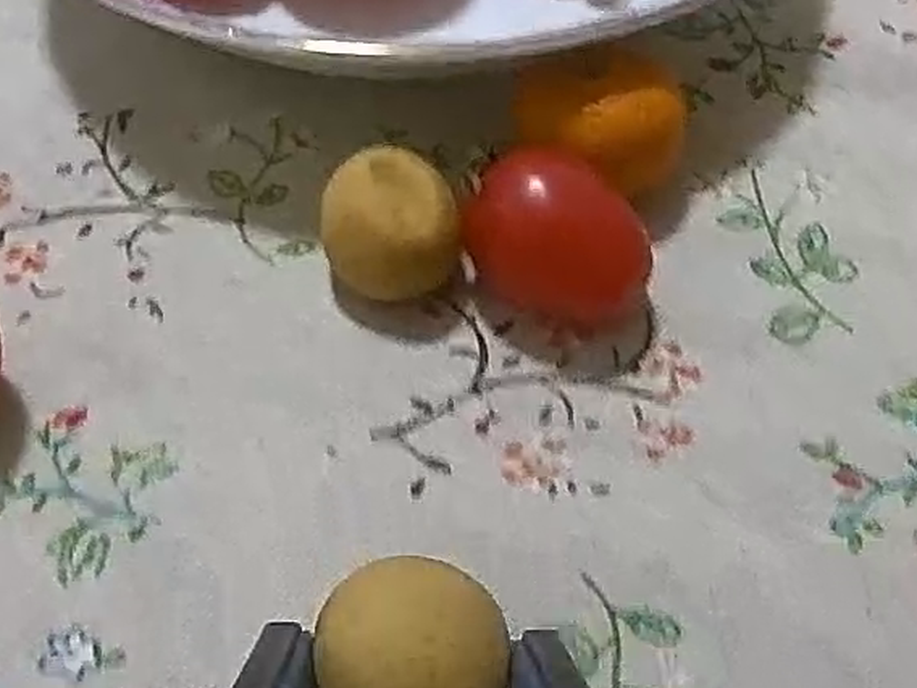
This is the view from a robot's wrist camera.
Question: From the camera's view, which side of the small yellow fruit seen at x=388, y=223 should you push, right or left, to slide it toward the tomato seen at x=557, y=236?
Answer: left

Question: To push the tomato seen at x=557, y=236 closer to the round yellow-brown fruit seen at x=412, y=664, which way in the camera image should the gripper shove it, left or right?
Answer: left

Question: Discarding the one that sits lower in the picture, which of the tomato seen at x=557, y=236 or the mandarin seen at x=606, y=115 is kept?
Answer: the mandarin

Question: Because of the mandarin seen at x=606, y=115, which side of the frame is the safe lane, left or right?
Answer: left

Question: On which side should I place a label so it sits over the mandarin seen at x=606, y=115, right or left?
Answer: right

